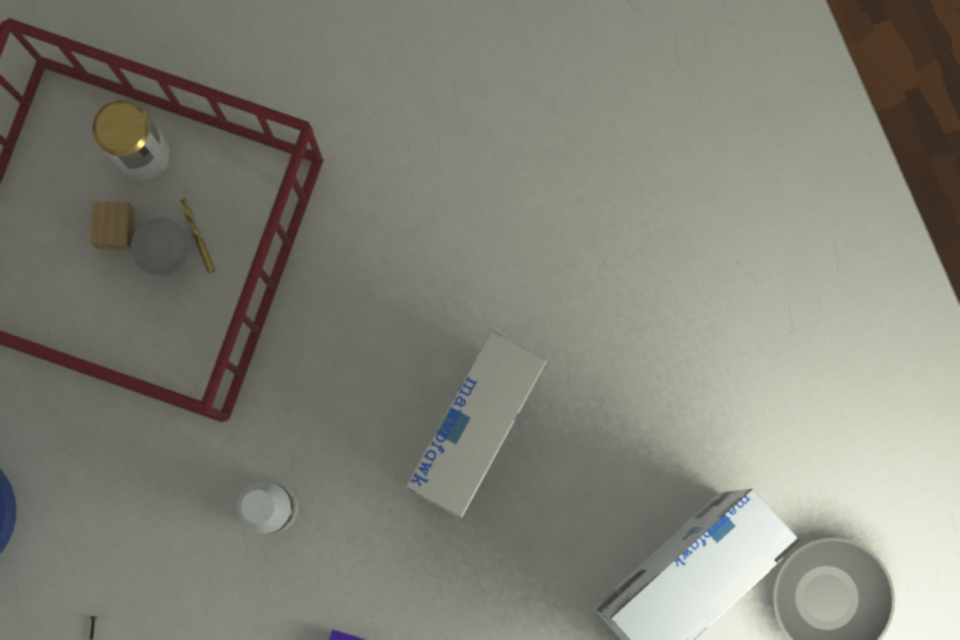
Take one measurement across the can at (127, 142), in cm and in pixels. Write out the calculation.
True size ≈ 5.0 cm
Edge pixels: (111, 158), (151, 122)
Size in the image = √((151 − 111)² + (158 − 122)²) = 54 px
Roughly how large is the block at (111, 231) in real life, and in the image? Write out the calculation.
True size ≈ 4.6 cm
Edge pixels: (111, 249), (113, 202)
Size in the image = √((113 − 111)² + (249 − 202)²) = 47 px
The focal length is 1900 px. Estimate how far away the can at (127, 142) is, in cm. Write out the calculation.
Distance = focal length × true size / size in the image = 1900 × 5.0 / 54 = 175.9 cm
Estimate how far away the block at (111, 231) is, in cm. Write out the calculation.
Distance = focal length × true size / size in the image = 1900 × 4.6 / 47 = 186.0 cm
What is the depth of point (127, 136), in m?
1.761
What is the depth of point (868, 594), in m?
1.846
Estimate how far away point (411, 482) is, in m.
1.646
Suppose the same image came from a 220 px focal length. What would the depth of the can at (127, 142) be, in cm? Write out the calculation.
Distance = focal length × true size / size in the image = 220 × 5.0 / 54 = 20.4 cm
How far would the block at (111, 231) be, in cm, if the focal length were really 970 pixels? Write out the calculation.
Distance = focal length × true size / size in the image = 970 × 4.6 / 47 = 94.9 cm
